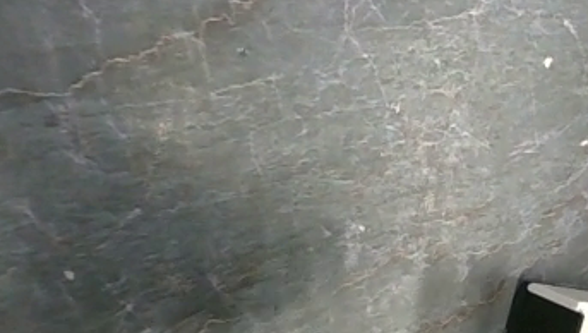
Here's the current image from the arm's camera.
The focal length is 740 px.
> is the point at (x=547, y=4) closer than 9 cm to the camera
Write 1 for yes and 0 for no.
0
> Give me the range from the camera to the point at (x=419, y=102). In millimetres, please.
About 165 mm.
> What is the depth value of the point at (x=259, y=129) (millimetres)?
About 150 mm.
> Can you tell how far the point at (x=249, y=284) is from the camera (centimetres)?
About 15.4 cm.
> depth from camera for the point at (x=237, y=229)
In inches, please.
About 6.0 in.
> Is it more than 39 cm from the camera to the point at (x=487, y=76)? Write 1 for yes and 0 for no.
0
